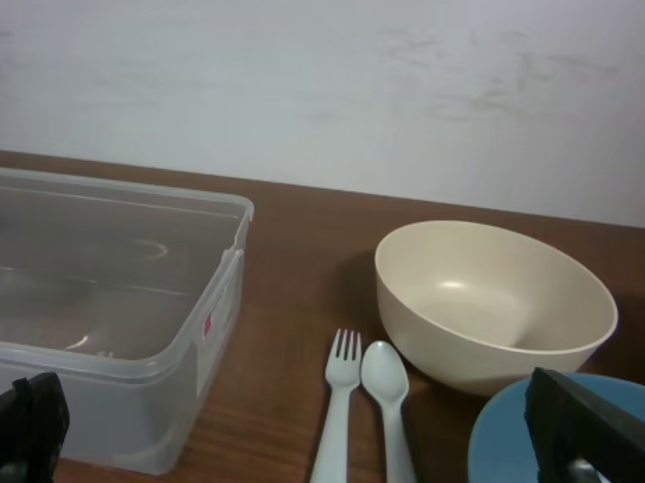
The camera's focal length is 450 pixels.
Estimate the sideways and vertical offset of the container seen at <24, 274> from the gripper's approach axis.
243 mm to the left, 138 mm down
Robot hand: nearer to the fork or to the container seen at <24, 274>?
The fork
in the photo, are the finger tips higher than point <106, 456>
Yes
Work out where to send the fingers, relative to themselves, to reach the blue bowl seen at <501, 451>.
109 mm to the right, 124 mm down, 89 mm forward
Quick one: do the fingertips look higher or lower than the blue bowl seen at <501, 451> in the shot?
Higher
